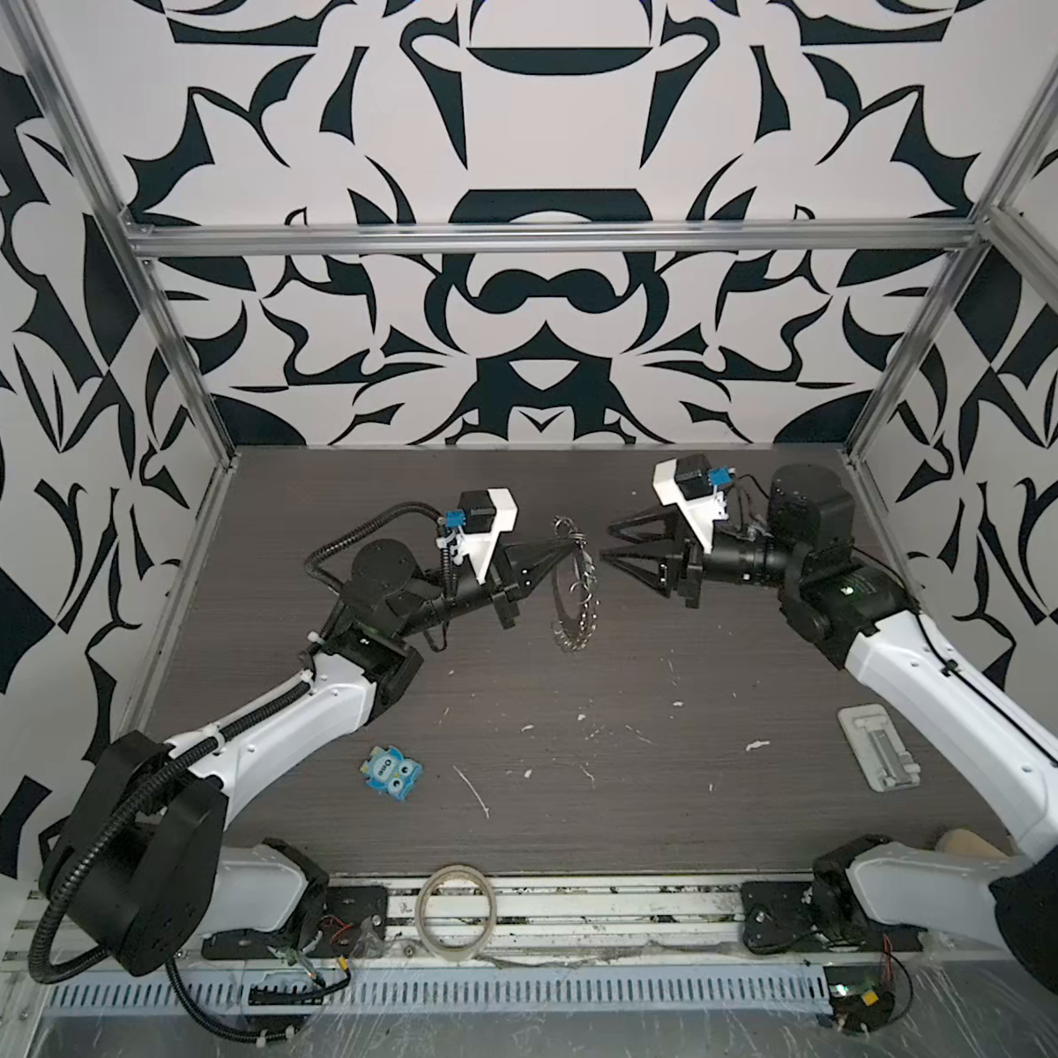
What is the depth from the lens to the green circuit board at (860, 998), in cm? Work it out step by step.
Real size: about 6.8 cm
Edge pixels: (828, 998), (893, 998)
Size in the image = 893 - 828 = 65 px
Focal length: about 670 px
Depth = focal length * real size / size in the image = 670 * 6.8 / 65 = 70.1 cm
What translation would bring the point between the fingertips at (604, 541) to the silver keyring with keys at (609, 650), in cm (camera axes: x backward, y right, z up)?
-28.4, 4.6, -16.9
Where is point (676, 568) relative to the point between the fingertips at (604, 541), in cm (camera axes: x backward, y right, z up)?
5.9, 6.0, -2.3
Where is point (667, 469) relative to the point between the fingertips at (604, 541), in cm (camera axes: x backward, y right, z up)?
8.0, 4.7, 6.9
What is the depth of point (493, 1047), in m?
0.687
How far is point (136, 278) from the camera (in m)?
0.974
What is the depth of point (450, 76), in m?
0.800
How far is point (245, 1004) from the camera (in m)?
0.712
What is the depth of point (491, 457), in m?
1.259
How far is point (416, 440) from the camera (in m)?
1.264
